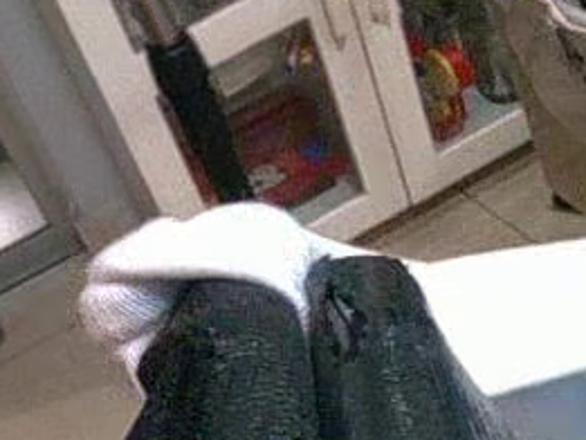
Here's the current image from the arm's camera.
Depth of point 578,196 from the viewer, in millimetres? Tell me briefly.
Answer: The distance between the lens and point 578,196 is 830 mm.
Depth to point 537,93, please. (in millimetres) Answer in a sentence.
Answer: As far as I can tell, point 537,93 is 723 mm from the camera.
is point 394,319 behind point 403,106 depth-wise
Answer yes or no.
Answer: No.
